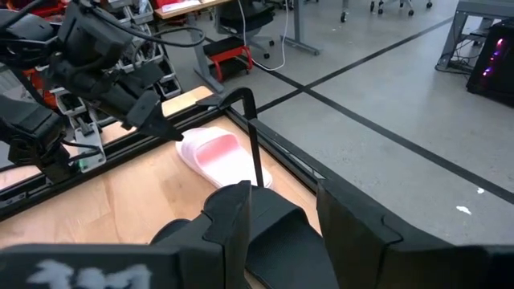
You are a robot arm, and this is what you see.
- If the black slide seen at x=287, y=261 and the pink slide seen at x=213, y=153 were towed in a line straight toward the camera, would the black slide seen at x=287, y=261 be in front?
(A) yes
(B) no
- A
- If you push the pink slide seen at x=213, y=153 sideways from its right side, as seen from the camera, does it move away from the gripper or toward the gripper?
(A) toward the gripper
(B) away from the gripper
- B
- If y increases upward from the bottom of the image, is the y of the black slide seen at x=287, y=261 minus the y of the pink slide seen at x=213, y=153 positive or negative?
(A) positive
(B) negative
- B
